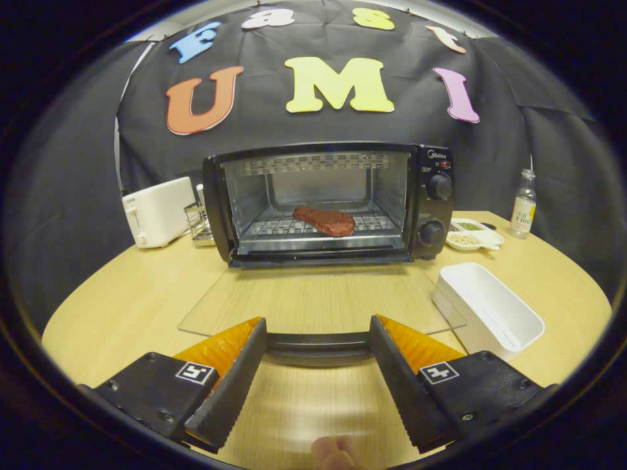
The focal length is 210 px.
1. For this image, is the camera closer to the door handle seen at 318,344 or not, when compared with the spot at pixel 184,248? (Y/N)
Y
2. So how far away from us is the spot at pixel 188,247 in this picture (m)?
0.423 m
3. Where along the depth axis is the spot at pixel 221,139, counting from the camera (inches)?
22.8 in
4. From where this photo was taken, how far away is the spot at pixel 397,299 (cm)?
23.4 cm
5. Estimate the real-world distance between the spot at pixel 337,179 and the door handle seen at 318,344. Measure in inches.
16.4 in
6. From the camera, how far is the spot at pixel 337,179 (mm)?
471 mm
